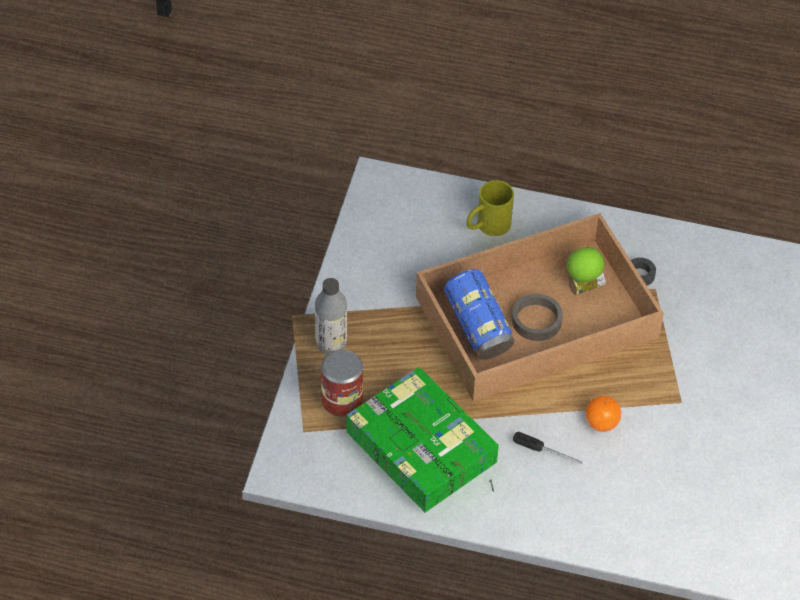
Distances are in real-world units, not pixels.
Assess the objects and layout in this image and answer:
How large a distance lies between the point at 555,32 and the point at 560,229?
5.354 feet

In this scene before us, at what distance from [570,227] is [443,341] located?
340 millimetres

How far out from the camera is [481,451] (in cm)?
368.7

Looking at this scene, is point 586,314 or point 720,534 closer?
point 720,534

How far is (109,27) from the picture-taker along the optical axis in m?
5.487

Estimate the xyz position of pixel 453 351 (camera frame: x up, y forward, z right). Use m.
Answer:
(-0.094, 3.841, 0.097)

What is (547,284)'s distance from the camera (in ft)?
13.085

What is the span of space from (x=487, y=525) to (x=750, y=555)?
455 millimetres

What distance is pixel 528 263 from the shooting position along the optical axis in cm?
401.9

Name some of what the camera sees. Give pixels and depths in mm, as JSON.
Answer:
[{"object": "mug", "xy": [493, 209], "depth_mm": 4002}, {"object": "screwdriver", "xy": [537, 445], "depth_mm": 3745}]

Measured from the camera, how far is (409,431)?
3.710m

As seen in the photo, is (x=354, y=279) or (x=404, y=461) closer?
(x=404, y=461)

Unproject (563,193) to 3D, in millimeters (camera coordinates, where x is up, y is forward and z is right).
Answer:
(261, 5167, 400)

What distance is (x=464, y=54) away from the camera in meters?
5.452

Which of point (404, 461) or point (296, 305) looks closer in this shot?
point (404, 461)

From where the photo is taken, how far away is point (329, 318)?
3792 millimetres

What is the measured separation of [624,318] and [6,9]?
2285 mm

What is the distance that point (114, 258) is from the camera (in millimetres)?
5014
